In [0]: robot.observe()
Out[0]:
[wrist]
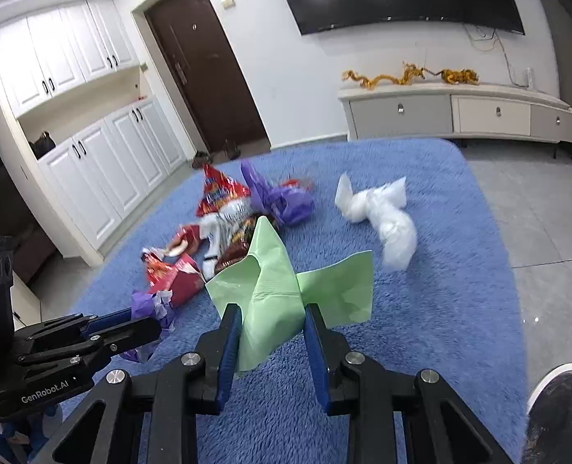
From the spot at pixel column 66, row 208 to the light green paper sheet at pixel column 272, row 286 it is 190.5cm.
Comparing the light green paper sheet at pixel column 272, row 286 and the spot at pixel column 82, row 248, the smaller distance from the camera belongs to the light green paper sheet at pixel column 272, row 286.
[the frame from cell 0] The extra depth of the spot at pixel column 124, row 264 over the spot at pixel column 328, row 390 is 29.8cm.
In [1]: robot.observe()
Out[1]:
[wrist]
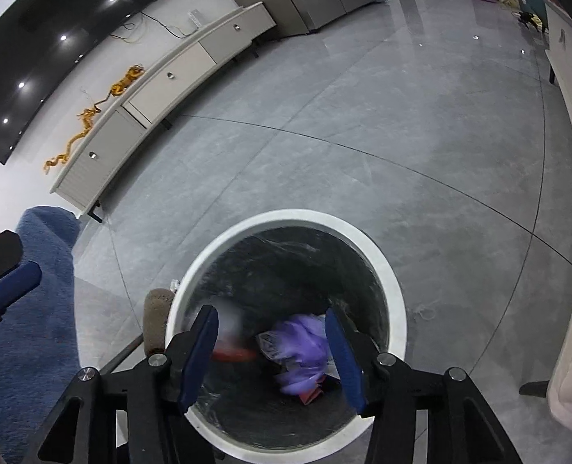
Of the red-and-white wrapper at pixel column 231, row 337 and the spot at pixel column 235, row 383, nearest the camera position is the spot at pixel column 235, row 383.
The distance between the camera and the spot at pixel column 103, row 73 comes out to 104.2cm.
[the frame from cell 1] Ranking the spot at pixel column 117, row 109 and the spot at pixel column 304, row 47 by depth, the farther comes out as the spot at pixel column 304, row 47.
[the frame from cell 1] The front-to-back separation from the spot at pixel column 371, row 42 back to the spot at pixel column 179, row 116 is 50.1cm.
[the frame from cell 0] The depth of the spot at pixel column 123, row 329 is 13.1cm.
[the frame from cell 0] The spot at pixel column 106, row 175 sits 159.7cm from the camera.
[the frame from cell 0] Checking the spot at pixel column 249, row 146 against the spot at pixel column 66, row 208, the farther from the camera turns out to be the spot at pixel column 249, row 146.
